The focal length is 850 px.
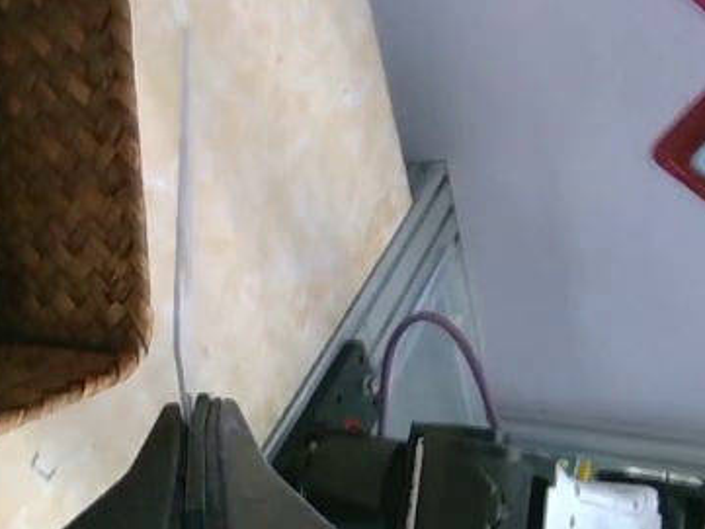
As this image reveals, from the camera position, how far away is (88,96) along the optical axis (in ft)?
0.885

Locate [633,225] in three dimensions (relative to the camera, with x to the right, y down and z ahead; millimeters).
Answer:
(216, -29, 714)

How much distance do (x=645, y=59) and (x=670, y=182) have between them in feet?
0.330

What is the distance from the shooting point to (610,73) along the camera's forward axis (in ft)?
2.121

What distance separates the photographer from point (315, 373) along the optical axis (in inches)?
21.76

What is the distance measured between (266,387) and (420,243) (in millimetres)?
249

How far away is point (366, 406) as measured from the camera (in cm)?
60.0

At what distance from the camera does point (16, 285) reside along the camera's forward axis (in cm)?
29.9

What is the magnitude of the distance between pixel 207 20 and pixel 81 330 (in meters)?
0.209

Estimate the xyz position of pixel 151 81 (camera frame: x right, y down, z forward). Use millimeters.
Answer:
(-95, -86, 391)

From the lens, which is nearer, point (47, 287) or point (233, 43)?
point (47, 287)

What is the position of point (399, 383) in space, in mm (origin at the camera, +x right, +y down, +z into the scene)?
(34, 93, 664)

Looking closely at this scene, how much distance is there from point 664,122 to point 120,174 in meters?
0.489

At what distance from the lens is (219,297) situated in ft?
1.479

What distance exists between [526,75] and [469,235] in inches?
6.42

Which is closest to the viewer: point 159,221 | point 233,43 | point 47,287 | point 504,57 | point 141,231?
point 141,231

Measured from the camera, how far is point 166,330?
1.346 feet

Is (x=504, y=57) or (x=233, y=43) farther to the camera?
(x=504, y=57)

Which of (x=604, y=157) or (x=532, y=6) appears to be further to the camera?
(x=604, y=157)

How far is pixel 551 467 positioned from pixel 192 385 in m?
0.209

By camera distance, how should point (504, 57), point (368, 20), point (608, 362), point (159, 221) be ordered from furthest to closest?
1. point (608, 362)
2. point (504, 57)
3. point (368, 20)
4. point (159, 221)

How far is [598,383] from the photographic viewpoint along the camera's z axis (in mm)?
835

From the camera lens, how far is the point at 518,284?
0.794 metres
